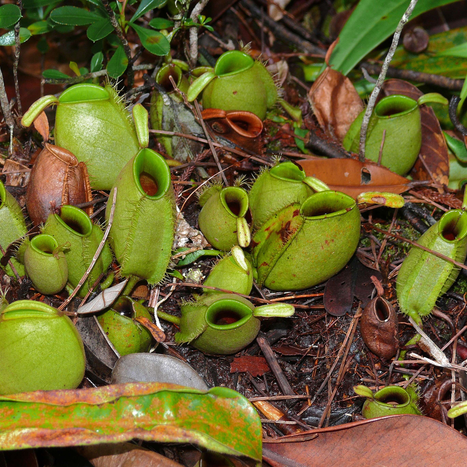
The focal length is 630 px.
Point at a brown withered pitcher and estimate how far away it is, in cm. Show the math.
Position in the image: (56, 183)
Opposite edges: (34, 224), (72, 154)
Apparent span = √((72 - 34)² + (224 - 154)²) = 80 px
Actual span ≈ 3.7 cm
Distance from the camera = focal length × actual span / apparent span = 630 × 3.7 / 80 = 29.1 cm
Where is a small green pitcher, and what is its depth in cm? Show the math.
Position in the image: (224, 322)
Opposite edges: (176, 333), (294, 311)
Apparent span = √((294 - 176)² + (333 - 311)²) = 120 px
Actual span ≈ 5.3 cm
Distance from the camera = focal length × actual span / apparent span = 630 × 5.3 / 120 = 27.8 cm
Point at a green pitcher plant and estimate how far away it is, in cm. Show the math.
Position in the image: (144, 214)
Opposite edges: (127, 292), (142, 106)
Apparent span = √((142 - 127)² + (292 - 106)²) = 187 px
Actual span ≈ 8.4 cm
Distance from the camera = focal length × actual span / apparent span = 630 × 8.4 / 187 = 28.3 cm
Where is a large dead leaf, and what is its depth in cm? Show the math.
Position in the image: (354, 176)
Opposite edges: (301, 166), (408, 186)
Apparent span = √((408 - 301)² + (186 - 166)²) = 109 px
Actual span ≈ 5.9 cm
Distance from the camera = focal length × actual span / apparent span = 630 × 5.9 / 109 = 34.1 cm
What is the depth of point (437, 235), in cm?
28.9
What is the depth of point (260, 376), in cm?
29.5
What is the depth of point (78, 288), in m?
0.280
